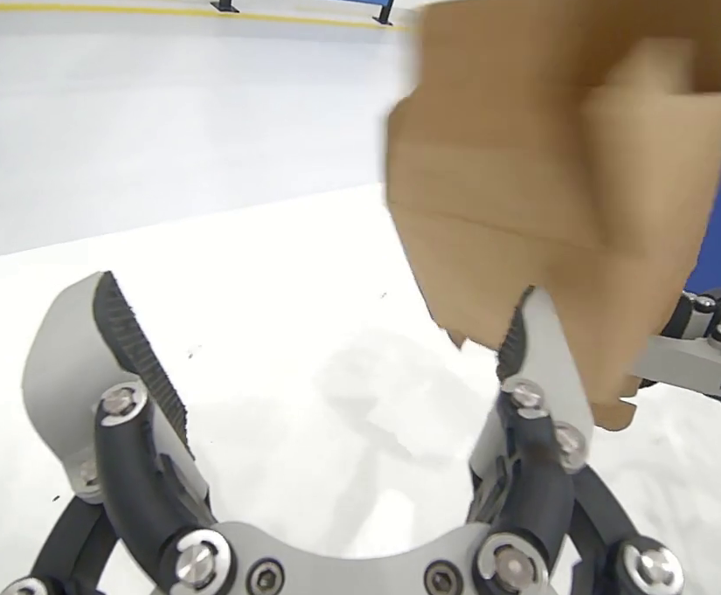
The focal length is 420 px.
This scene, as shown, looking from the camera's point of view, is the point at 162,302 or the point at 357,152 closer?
the point at 162,302

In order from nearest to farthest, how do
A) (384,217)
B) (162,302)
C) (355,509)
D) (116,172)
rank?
(355,509), (162,302), (384,217), (116,172)

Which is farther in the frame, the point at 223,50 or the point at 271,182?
the point at 223,50

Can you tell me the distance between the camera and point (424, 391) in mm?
337

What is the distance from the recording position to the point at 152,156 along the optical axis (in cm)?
148.6

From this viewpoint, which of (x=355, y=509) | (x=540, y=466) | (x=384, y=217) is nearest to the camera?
(x=540, y=466)

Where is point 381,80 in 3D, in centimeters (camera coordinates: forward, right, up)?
(263.7, 13.5, 138.5)

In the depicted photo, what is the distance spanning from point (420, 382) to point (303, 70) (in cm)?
249.5

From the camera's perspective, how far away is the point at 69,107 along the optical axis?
152.0cm

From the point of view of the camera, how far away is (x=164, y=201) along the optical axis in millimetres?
1369

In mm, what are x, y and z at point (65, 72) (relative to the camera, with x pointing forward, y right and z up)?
(1656, -1239, 948)

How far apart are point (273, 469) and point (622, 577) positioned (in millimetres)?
225

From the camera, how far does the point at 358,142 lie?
202.5 centimetres

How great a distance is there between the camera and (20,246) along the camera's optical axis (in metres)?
1.09

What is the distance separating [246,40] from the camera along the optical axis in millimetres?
2416

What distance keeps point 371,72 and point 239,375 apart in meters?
2.84

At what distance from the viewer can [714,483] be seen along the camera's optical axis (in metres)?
0.37

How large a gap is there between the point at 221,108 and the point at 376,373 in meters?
1.87

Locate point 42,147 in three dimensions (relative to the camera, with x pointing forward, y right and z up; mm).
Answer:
(1344, -1078, 509)

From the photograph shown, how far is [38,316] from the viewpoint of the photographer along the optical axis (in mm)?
274

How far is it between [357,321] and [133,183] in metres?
1.33

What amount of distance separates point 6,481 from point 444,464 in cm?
26.6

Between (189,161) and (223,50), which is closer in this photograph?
(189,161)
